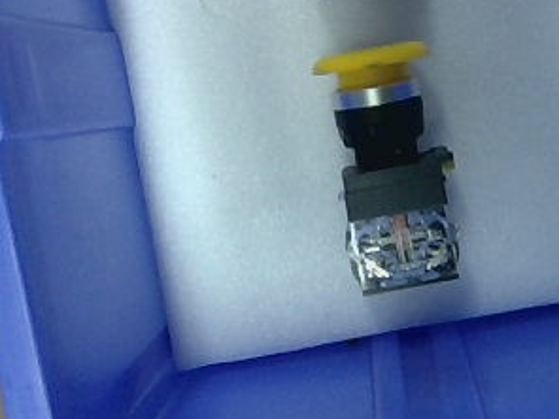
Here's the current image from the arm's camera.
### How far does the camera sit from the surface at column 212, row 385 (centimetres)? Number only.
30.8

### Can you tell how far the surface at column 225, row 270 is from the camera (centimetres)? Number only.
31.6

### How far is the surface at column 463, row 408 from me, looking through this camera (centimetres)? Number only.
24.4

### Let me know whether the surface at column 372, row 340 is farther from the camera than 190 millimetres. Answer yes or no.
Yes

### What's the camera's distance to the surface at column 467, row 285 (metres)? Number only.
0.307

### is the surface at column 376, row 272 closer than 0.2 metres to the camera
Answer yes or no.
No

